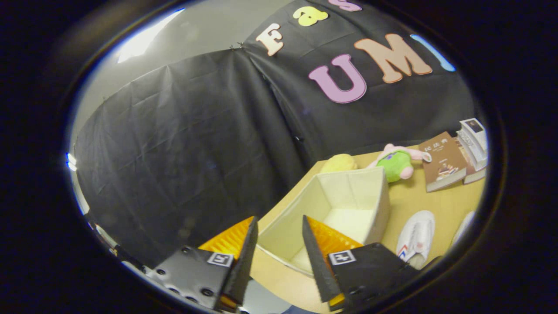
sensor-to-surface at (343, 151) distance = 91.2 centimetres.
lens-to-surface at (380, 240) distance = 21.9 centimetres.
camera-nearest of the surface at (328, 213) and the surface at (369, 80) = The surface at (328, 213).
the surface at (328, 213) to the surface at (380, 240) dist = 19.8 centimetres.
the surface at (354, 119) distance from lens = 75.1 centimetres.
